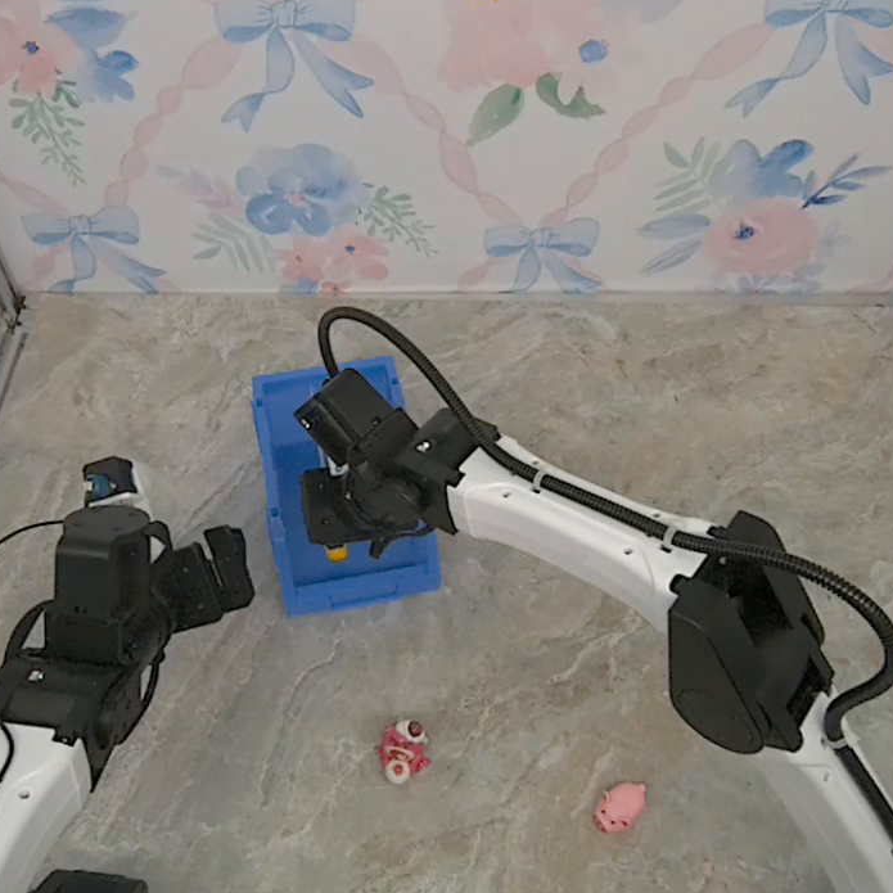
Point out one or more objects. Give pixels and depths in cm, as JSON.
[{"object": "pink pig toy", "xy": [619, 807], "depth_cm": 82.3}, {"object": "red white small toy", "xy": [402, 752], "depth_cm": 82.9}]
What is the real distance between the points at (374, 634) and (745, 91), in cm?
69.5
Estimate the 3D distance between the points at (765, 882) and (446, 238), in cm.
76.1
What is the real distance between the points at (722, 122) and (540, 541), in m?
0.638
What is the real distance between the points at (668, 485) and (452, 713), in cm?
35.3
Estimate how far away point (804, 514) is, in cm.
102.9
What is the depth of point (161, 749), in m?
0.875
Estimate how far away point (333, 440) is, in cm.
75.1
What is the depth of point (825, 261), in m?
1.225
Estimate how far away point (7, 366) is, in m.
1.192
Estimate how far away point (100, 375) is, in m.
1.154
